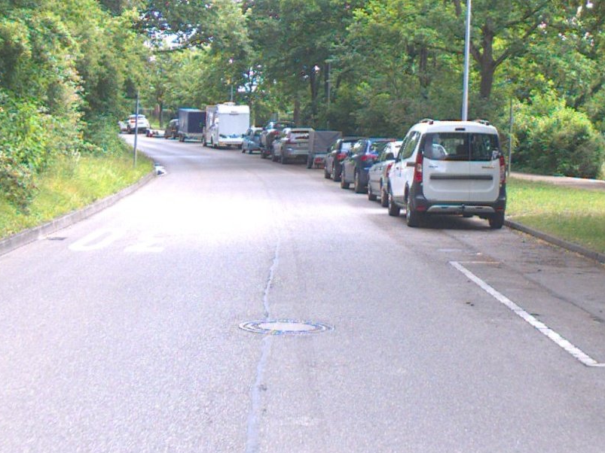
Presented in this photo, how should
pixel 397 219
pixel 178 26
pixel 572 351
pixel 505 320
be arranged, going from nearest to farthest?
1. pixel 572 351
2. pixel 505 320
3. pixel 397 219
4. pixel 178 26

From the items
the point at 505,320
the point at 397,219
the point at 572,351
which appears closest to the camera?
the point at 572,351

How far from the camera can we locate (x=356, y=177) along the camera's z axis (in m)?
33.6

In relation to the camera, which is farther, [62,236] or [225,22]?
[225,22]

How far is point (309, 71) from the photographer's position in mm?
64439

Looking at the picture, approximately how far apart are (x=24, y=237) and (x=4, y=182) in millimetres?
2622

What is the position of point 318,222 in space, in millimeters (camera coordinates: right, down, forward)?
(283, -81, 22172)

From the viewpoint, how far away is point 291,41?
211 feet

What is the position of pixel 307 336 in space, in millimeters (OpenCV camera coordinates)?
(34, 803, 9424)

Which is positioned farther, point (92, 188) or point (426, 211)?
point (92, 188)

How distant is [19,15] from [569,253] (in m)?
10.2

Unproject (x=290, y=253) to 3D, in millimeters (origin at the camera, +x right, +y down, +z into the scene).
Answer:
(-158, 331, 16096)

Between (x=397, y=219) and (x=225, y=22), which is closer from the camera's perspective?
(x=397, y=219)

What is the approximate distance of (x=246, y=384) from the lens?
764 cm

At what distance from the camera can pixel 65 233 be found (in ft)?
62.1

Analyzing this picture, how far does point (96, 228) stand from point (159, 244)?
305cm

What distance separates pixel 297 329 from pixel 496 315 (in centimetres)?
197

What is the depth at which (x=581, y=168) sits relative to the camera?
4500cm

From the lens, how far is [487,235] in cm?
1939

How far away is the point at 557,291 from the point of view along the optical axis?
12515 millimetres

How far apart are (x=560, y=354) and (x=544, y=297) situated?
3.25m

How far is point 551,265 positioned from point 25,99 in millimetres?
14092

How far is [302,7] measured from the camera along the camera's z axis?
5256cm
